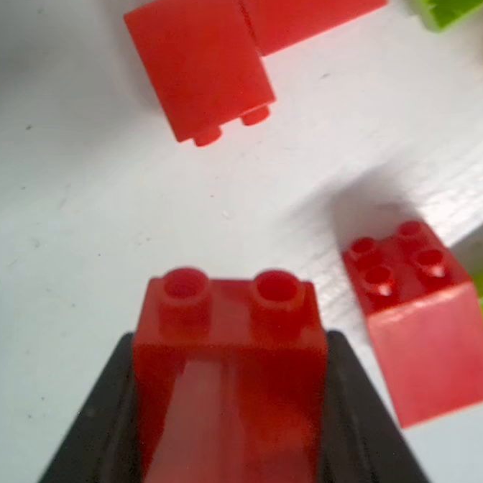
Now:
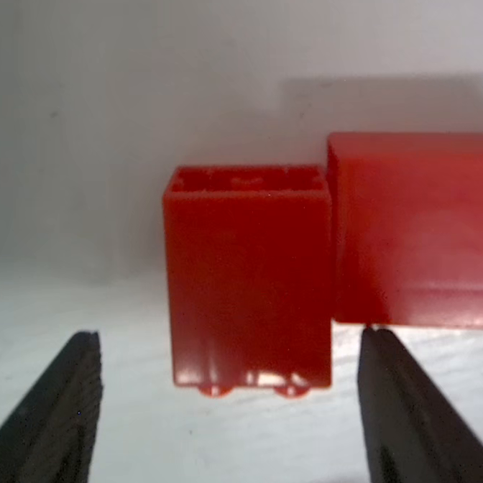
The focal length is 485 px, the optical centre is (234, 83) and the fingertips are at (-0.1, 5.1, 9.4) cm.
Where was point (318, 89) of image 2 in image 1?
out of view
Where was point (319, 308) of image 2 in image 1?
[249, 53]
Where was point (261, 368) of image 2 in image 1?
[228, 107]
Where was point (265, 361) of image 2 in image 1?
[227, 100]
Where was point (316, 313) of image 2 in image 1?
[248, 57]
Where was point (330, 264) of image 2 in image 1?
[244, 19]
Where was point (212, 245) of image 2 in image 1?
[165, 38]
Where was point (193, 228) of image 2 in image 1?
[150, 32]
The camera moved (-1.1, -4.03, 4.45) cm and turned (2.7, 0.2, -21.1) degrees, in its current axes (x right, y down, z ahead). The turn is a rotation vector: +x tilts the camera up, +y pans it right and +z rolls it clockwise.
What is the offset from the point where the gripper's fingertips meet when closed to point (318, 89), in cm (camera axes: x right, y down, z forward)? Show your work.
In image 1: out of view, so can't triangulate
Depth by eye ≈ 10.0 cm
Right of the camera = (x - centre x) · depth / focal length = (318 - 234) · 10.0 / 485 = 1.7 cm
Down from the camera = (y - centre y) · depth / focal length = (89 - 83) · 10.0 / 485 = 0.1 cm
Offset = (right, down, depth) - fingertips = (1.7, 0.1, 10.0) - (-0.1, 5.1, 9.4) = (1.8, -5.0, 0.6) cm
If I closed now, would that point be between the fingertips? no
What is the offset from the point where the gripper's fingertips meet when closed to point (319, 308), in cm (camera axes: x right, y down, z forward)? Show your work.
In image 1: (249, 53)
Lens distortion: small
Without the rotation = (249, 53) rotated by (-2.7, -0.2, 21.1) degrees = (253, 82)
Shift in y = 82 - 308 = -226 px
Pixels from centre = 82 - 83 = -1 px
Depth = (focal length · move down - pixels from centre · move ahead) / shift = (485 · (-4.03) - (-1) · 4.45) / (-226) = (-1954.55 - (-4.45)) / (-226) = -1950.1 / (-226) = 8.6 cm
Right of the camera ≈ 1.5 cm
Down from the camera ≈ 3.8 cm
Offset = (right, down, depth) - fingertips = (1.5, 3.8, 8.6) - (-0.1, 5.1, 9.4) = (1.6, -1.3, -0.8) cm
If I closed now, would that point be between the fingertips? maybe
